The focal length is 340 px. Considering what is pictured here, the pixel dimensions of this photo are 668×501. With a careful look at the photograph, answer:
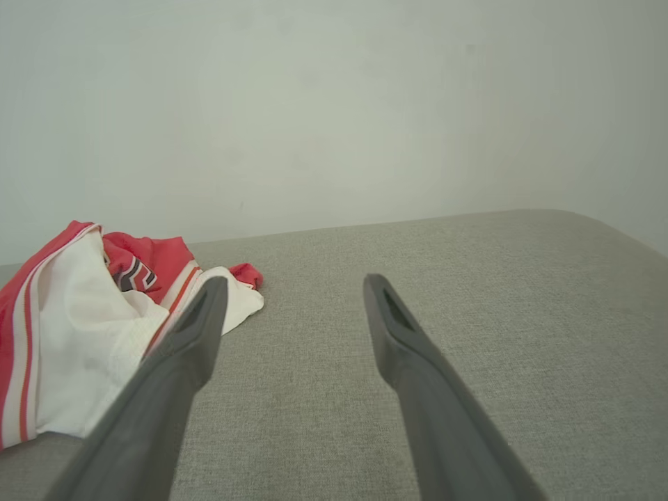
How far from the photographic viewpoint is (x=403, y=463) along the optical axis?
0.559ft

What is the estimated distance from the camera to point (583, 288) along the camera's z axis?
0.290m

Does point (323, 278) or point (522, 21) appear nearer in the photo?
point (323, 278)

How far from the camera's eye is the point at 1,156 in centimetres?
53.9

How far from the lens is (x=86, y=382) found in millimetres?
186

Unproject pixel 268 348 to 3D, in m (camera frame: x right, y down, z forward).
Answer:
(-0.048, 0.073, 0.243)

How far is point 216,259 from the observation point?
0.382 m

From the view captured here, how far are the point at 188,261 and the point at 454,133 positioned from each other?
45.3 cm

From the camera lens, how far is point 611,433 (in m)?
0.178

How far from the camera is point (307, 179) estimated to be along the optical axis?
1.896 ft

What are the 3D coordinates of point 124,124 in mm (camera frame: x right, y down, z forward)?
(-334, -203, 531)

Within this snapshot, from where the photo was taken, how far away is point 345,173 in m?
0.576

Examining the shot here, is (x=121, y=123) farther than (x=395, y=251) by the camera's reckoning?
Yes

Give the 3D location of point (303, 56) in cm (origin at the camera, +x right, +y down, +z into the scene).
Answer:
(-4.4, -28.1, 51.0)

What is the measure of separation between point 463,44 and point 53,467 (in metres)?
0.642

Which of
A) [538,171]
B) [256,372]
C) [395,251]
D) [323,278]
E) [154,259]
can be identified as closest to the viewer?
[256,372]

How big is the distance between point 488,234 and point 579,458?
0.259m

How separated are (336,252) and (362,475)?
23.5cm

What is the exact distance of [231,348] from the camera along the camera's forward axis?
244mm

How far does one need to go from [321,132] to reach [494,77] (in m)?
0.265

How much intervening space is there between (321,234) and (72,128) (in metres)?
0.457

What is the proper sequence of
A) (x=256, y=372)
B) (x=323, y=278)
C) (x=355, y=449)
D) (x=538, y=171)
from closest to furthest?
(x=355, y=449) < (x=256, y=372) < (x=323, y=278) < (x=538, y=171)

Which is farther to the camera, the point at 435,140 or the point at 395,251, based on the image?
the point at 435,140
